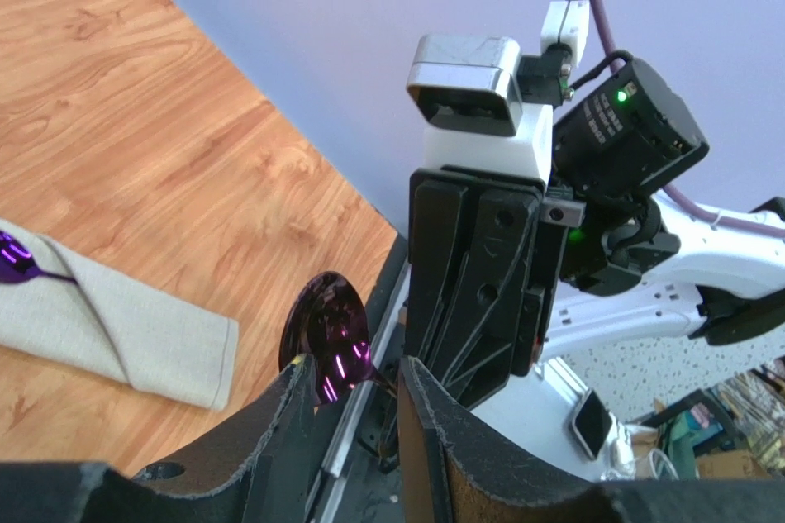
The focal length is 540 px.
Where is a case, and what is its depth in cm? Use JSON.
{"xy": [59, 316], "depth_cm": 38.8}
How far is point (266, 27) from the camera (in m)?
0.69
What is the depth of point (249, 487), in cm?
6.6
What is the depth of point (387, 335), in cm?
67.1
